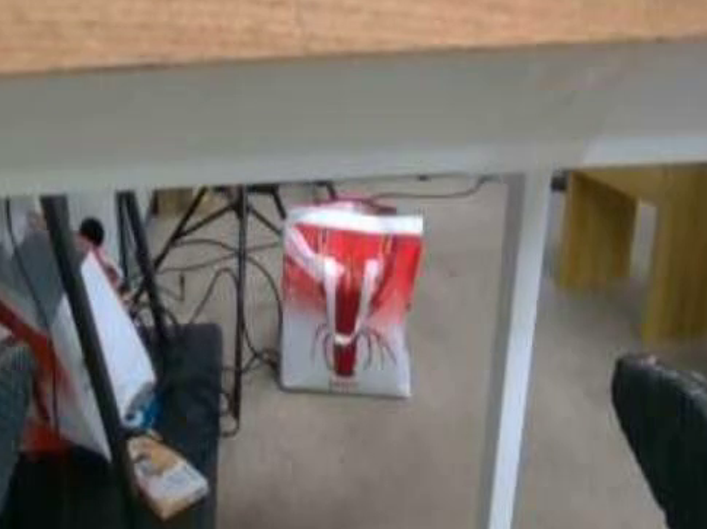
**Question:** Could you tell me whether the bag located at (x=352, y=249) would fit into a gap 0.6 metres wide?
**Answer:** Yes

